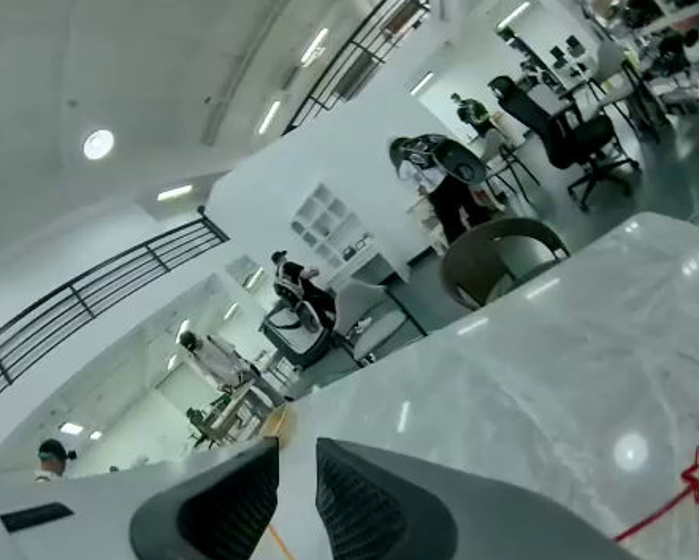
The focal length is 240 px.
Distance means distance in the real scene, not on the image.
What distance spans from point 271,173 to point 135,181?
10.938 feet

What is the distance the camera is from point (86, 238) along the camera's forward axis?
2.70 m

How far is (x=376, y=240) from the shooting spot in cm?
353.4

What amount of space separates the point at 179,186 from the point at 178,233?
200.8 centimetres

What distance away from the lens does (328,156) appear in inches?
135.49

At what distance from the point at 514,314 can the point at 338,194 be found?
3.49 m

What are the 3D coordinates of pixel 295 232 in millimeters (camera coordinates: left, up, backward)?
(896, 831, -4046)

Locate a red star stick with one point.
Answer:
(655, 514)

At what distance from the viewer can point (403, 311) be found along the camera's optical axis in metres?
1.56

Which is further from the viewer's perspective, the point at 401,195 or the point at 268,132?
the point at 268,132

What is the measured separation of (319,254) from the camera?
410.4cm

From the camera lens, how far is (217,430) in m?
2.67

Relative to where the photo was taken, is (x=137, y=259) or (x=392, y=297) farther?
(x=137, y=259)

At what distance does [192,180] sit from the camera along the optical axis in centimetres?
527.4

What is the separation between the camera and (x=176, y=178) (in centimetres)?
475.7

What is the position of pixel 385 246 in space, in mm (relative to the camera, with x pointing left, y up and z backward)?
(-539, 491, -3629)

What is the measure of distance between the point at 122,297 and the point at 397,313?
12.755 ft

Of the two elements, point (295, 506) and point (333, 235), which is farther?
point (333, 235)
